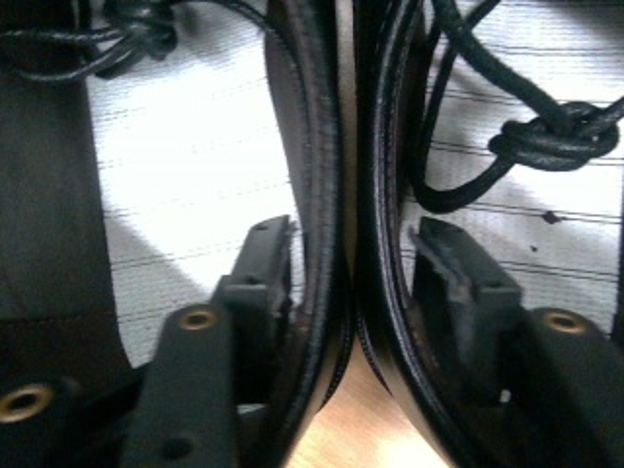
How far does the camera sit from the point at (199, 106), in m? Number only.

0.153

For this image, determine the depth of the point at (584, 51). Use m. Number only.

0.139

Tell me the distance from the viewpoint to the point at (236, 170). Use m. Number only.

0.152

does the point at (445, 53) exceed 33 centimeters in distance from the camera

no

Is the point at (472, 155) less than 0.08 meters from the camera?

no

